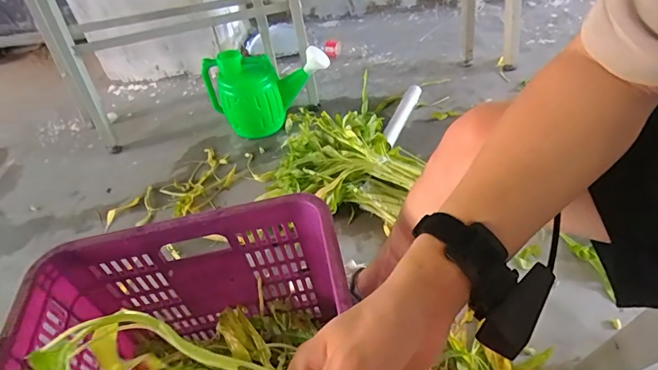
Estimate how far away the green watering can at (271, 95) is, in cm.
130.0
